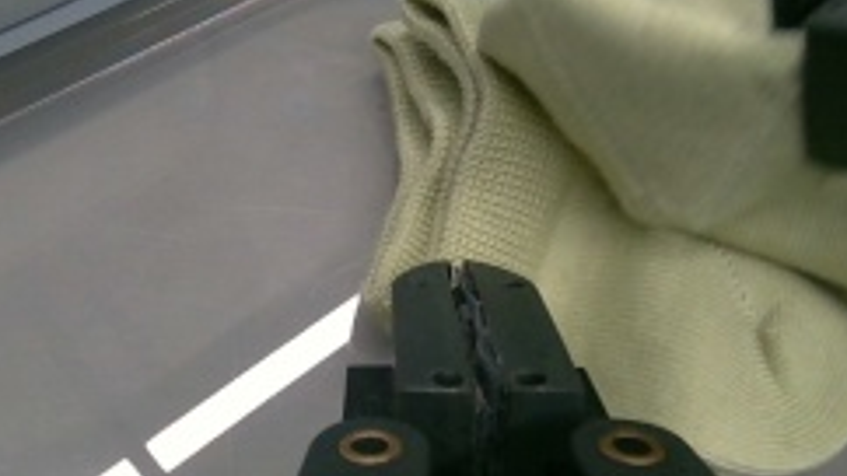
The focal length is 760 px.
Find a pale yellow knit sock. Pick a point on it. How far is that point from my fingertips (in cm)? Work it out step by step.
Where the fingertips would meet: pixel (444, 334), depth ≈ 11.4 cm
Pale yellow knit sock: pixel (726, 351), depth ≈ 10.7 cm
Ahead = object depth - fingertip depth = 10.7 - 11.4 = -0.7 cm
Right of the fingertips ≈ 3.9 cm
Down from the fingertips ≈ 0.2 cm
Total distance = √(ahead² + right² + down²) = √((-0.7)² + 3.9² + 0.2²) = 4.0 cm
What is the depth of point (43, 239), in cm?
12.2
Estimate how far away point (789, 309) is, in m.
0.112
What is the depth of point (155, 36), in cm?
14.4
